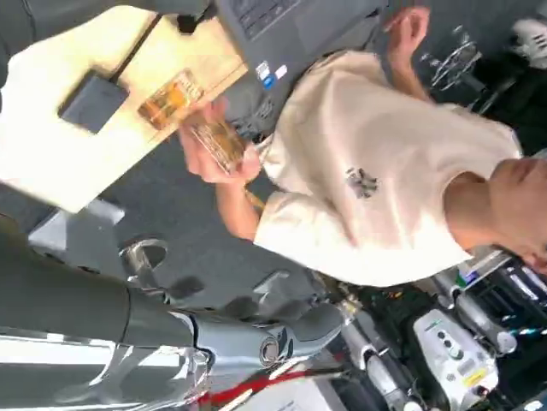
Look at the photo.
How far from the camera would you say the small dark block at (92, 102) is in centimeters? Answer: roughly 40.3 cm
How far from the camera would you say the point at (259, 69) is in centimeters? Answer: roughly 50.9 cm
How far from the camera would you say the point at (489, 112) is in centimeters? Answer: roughly 208.8 cm
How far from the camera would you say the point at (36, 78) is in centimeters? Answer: roughly 36.6 cm
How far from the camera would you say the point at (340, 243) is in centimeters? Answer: roughly 68.9 cm
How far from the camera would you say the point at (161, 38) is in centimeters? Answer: roughly 40.2 cm
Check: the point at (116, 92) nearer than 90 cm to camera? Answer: yes
